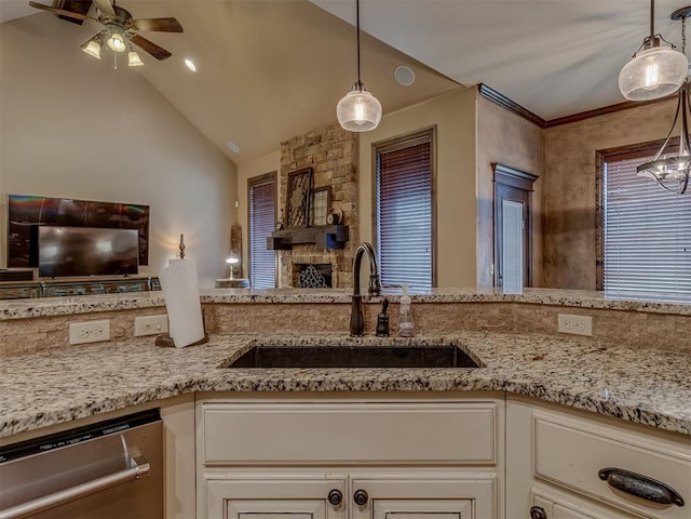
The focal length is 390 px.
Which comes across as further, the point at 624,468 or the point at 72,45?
the point at 72,45

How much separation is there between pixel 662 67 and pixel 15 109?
6.64 metres

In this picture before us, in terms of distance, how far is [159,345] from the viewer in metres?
1.38

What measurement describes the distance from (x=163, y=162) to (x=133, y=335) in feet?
18.5

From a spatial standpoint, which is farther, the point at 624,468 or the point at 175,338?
the point at 175,338

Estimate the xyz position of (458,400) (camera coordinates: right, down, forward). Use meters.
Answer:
(0.30, 0.38, 1.03)

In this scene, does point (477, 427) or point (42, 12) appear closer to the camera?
point (477, 427)

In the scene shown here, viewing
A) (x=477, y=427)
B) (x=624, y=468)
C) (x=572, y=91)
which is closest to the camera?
(x=624, y=468)

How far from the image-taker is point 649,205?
3.78 m

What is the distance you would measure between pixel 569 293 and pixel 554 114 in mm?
3334

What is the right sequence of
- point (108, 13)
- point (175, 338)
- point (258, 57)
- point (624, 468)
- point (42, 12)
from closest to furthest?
1. point (624, 468)
2. point (175, 338)
3. point (108, 13)
4. point (258, 57)
5. point (42, 12)

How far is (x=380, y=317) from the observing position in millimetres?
1520

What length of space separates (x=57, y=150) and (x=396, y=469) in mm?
6277

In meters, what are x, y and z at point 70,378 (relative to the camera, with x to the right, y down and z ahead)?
(-0.74, 0.32, 1.04)

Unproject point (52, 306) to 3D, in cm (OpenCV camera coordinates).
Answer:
(-100, 16, 132)

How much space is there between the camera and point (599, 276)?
13.5 feet

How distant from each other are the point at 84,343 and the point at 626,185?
15.4 feet

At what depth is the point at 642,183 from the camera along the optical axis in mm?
3832

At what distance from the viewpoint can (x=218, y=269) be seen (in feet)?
23.1

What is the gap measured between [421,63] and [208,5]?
238cm

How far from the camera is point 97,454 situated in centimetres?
89

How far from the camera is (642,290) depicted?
3.73m

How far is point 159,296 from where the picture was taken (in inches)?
63.6
